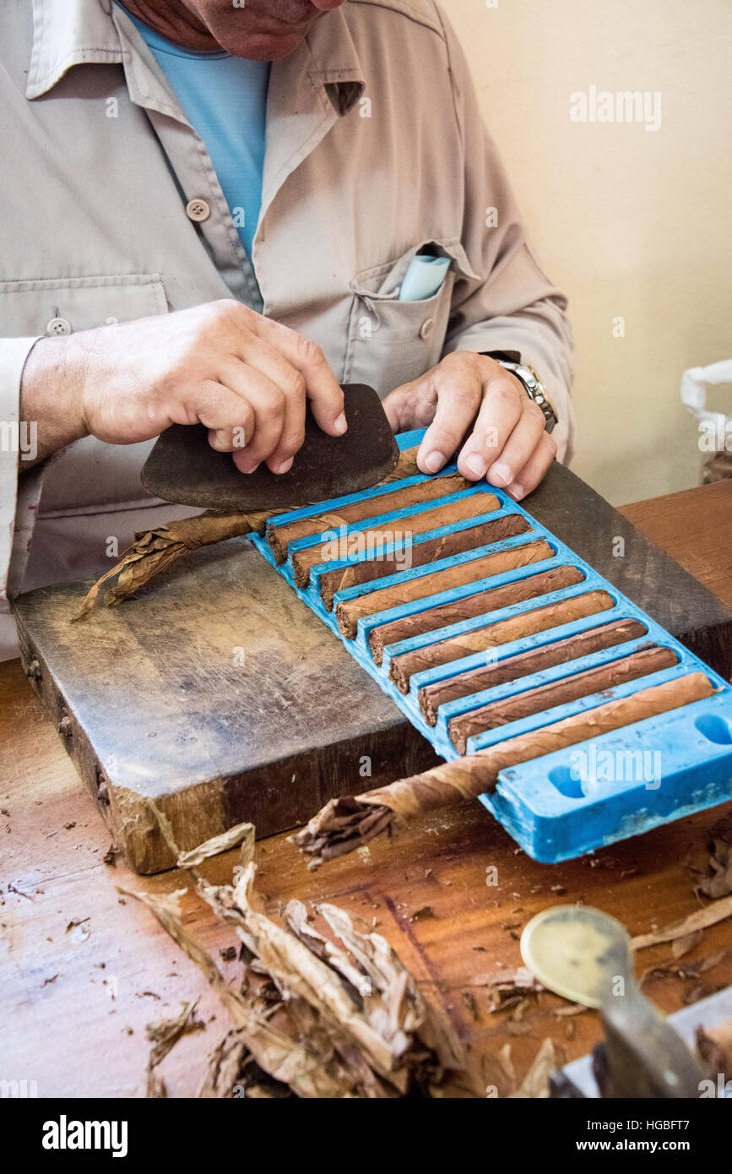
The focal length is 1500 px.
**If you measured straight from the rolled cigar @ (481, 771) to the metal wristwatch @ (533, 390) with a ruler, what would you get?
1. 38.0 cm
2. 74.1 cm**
1

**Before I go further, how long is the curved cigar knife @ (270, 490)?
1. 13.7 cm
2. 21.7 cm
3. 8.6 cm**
1

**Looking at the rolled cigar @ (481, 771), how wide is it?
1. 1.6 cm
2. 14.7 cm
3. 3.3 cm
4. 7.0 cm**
1

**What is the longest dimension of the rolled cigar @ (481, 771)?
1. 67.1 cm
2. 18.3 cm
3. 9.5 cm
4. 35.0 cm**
2

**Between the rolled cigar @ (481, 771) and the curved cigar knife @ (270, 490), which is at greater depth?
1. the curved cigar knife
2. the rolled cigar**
1

